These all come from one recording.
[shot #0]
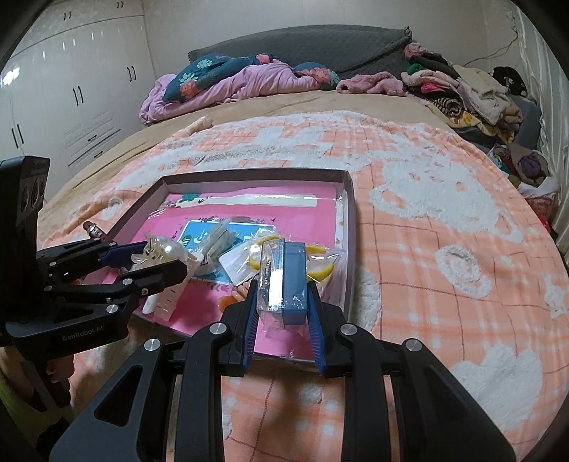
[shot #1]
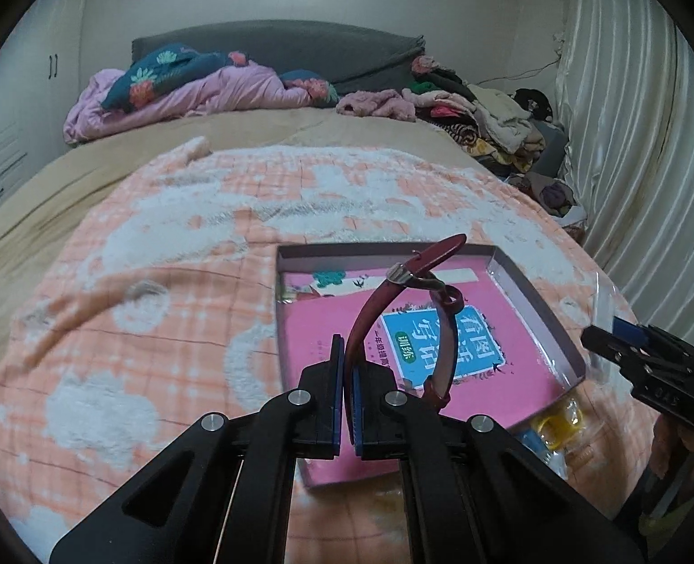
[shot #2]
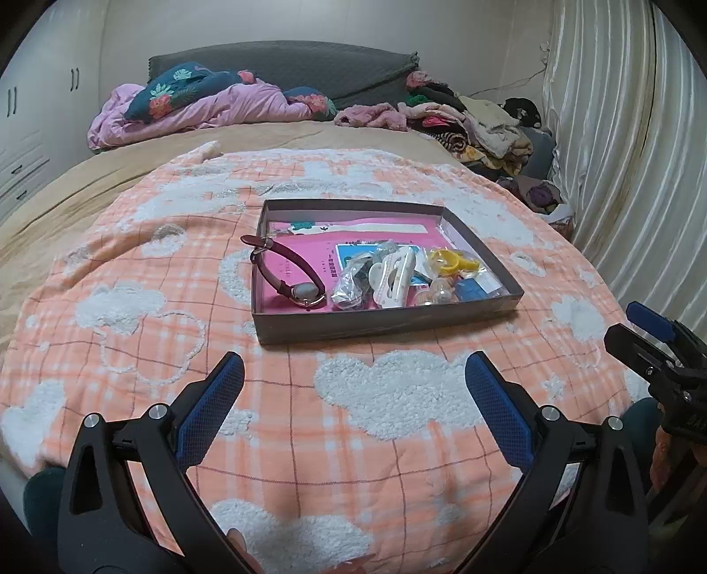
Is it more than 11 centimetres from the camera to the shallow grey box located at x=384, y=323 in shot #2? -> yes
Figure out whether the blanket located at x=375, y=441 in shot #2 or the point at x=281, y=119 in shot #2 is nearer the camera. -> blanket located at x=375, y=441 in shot #2
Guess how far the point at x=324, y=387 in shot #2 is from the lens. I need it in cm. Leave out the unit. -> 21.2
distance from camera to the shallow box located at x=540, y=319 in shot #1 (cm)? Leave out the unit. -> 28.0
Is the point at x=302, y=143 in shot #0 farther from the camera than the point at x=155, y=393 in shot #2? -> yes
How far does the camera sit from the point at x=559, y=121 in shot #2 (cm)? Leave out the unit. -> 124.1
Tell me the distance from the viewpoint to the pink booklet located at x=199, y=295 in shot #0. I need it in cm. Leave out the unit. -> 19.2
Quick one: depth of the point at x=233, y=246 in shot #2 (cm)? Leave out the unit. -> 33.2
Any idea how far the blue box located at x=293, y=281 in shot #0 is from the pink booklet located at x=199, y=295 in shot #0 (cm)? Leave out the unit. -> 12.4
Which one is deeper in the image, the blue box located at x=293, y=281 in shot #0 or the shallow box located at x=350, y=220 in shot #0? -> shallow box
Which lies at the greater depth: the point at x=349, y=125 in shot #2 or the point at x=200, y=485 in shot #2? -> point at x=349, y=125 in shot #2
